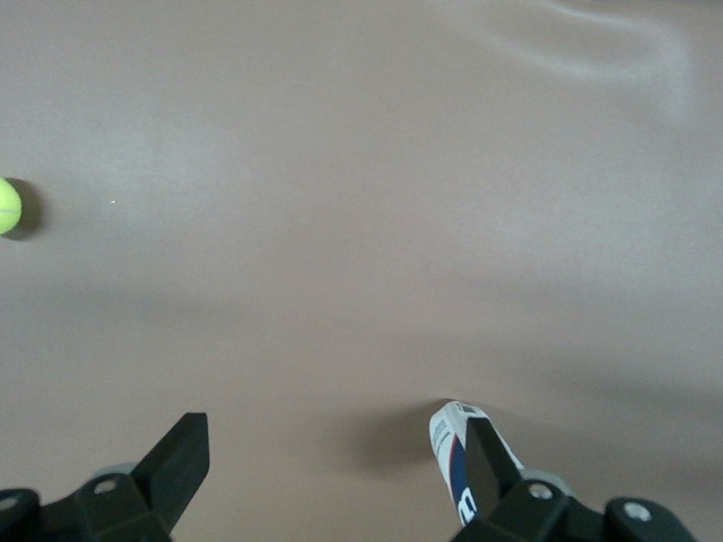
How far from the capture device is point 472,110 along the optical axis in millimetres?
491

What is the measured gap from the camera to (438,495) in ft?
1.783

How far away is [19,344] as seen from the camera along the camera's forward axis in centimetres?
50.4

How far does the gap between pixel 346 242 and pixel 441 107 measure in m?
0.184

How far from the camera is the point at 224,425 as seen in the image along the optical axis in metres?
0.524

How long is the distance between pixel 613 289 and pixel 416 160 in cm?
28.3

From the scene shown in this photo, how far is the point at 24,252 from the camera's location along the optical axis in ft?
1.615

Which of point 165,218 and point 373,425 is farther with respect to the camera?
point 373,425

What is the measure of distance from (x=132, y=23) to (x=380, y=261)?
0.372 meters

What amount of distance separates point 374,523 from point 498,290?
328mm

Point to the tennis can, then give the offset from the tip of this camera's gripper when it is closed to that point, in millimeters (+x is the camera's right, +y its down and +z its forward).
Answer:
(451, 452), offset (96, 113, 269)

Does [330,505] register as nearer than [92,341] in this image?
No

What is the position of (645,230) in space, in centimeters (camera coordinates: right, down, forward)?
(33.3, -5.3, 51.5)

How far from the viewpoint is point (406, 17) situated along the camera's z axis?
476 mm

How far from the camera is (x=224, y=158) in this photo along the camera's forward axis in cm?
48.7

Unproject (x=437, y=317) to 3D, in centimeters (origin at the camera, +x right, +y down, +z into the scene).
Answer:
(8.6, 5.0, 51.7)

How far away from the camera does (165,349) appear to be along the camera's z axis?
1.676 feet

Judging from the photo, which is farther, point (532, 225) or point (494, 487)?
point (532, 225)
